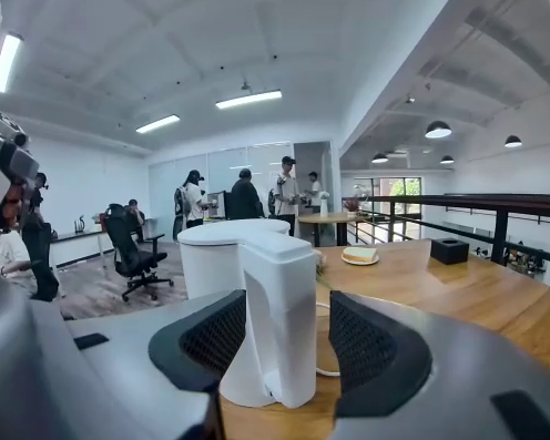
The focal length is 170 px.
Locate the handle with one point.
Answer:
(283,305)

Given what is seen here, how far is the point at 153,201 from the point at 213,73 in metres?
3.888

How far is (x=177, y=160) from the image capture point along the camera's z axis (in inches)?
166.41

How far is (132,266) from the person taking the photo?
151.0 centimetres

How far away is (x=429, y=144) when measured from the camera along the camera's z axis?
4.345 meters

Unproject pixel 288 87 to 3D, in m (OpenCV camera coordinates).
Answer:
(0.286, -2.980, 3.121)

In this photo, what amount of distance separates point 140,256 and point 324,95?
15.564 ft

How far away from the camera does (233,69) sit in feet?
8.408

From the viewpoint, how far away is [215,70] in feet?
8.346

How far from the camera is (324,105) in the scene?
3.426m

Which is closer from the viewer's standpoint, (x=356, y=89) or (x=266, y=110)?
(x=356, y=89)

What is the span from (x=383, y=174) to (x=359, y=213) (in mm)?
5185

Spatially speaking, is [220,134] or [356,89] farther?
[220,134]

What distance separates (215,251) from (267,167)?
13.186ft

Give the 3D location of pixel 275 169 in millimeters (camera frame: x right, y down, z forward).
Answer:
(8, -1229, 3922)

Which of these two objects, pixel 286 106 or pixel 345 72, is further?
pixel 286 106

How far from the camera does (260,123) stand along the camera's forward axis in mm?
3751

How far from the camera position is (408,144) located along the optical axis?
4.583 m
